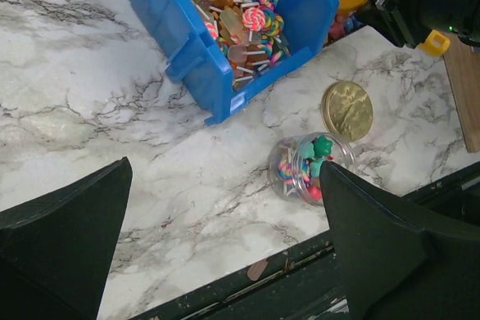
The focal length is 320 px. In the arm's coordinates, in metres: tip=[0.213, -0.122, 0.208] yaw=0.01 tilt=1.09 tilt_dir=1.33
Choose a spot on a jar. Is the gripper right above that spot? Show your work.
Jar: pixel (310, 169)
Where the gripper would land: (149, 174)
Offset right in the picture ≈ 0.167 m
Offset up in the picture ≈ 0.005 m
Picture right, in the arm's axes = (cos(yaw), sin(yaw)) = (cos(0.01), sin(0.01)) = (1.000, 0.010)
Picture up, in the arm's axes = (-sin(yaw), cos(yaw)) = (-0.010, 1.000)
Move = offset right · picture right + offset up · picture up = 0.167 · (1.000, 0.010) + 0.005 · (-0.010, 1.000) = (0.167, 0.007) m
Target = tip + move = (0.213, -0.122) + (0.167, 0.007) = (0.380, -0.115) m
Distance to move = √(0.167² + 0.007²) = 0.167 m
Lined up (within 0.02 m)? 0.167 ≥ 0.02, so no
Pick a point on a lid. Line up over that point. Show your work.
Lid: pixel (347, 109)
Where the gripper would land: (149, 174)
Offset right in the picture ≈ 0.258 m
Offset up in the picture ≈ 0.087 m
Picture right, in the arm's axes = (cos(yaw), sin(yaw)) = (cos(0.01), sin(0.01)) = (1.000, 0.010)
Picture up, in the arm's axes = (-sin(yaw), cos(yaw)) = (-0.010, 1.000)
Move = offset right · picture right + offset up · picture up = 0.258 · (1.000, 0.010) + 0.087 · (-0.010, 1.000) = (0.257, 0.090) m
Target = tip + move = (0.213, -0.122) + (0.257, 0.090) = (0.470, -0.032) m
Distance to move = √(0.257² + 0.090²) = 0.272 m
Lined up already (within 0.02 m)? 0.272 ≥ 0.02, so no
